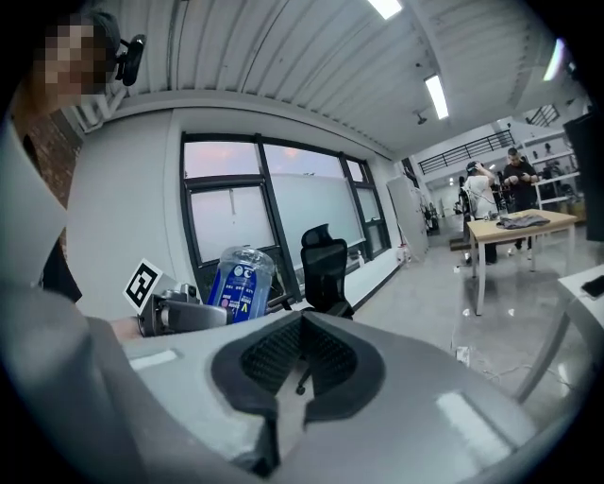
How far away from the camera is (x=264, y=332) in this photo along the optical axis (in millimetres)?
75

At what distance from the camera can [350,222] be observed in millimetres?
2427

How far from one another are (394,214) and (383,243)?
72.0cm

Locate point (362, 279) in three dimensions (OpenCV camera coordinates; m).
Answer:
(0.843, 0.531, 1.870)

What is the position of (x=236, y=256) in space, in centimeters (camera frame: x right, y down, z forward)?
(-8.4, 1.9, 17.2)

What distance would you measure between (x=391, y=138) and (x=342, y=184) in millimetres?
1969

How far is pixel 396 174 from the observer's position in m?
3.465

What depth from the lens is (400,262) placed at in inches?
99.40

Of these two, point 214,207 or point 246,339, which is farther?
point 214,207

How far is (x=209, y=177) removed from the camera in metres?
1.231

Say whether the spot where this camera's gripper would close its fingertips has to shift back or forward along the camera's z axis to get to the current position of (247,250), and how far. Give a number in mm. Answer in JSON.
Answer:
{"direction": "forward", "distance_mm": 74}

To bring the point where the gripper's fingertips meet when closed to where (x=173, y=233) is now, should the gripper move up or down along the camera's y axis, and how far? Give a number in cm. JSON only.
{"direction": "up", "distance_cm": 11.4}

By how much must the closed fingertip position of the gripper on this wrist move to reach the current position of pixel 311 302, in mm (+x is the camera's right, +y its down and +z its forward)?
(95, 509, 1153)

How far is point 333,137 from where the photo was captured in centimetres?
207.9

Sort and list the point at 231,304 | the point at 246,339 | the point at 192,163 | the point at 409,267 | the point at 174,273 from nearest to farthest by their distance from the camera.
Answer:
1. the point at 246,339
2. the point at 231,304
3. the point at 174,273
4. the point at 192,163
5. the point at 409,267

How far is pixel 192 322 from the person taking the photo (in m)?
0.107

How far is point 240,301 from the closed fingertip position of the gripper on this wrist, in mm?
77

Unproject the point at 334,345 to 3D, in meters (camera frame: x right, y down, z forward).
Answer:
(0.019, 0.063, 0.074)

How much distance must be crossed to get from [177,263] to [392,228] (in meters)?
3.600

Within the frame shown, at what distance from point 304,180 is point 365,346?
2139 millimetres

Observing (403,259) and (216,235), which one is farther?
(403,259)

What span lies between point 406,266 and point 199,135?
13.050ft

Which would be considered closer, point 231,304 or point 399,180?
point 231,304

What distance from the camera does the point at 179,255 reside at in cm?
83.7

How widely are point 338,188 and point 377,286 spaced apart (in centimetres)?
176.5

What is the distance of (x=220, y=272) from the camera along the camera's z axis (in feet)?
0.536

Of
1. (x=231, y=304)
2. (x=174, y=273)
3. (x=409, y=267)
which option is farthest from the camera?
(x=409, y=267)
